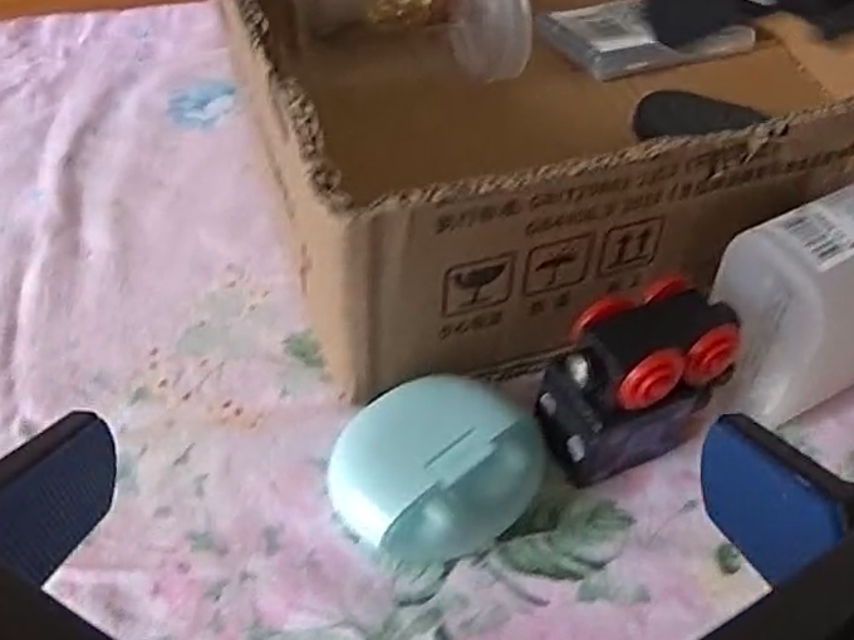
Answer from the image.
With the gripper fingers opening to 3 cm, is the teal oval case at (432, 468) too wide to fit between them? yes
Image-space vertical direction needed to move the teal oval case at (432, 468) onto the white plastic bottle at (848, 288): up or down? up
Which side is the pink floral cloth at (18, 237) on compared to the teal oval case at (432, 468) in the image, right or left? left
With the pink floral cloth at (18, 237) as the goal, is the required motion of the white plastic bottle at (848, 288) to the left or to the right in the image? left
Answer down or up: on screen, which way is the teal oval case at (432, 468) from the pink floral cloth at (18, 237)? down
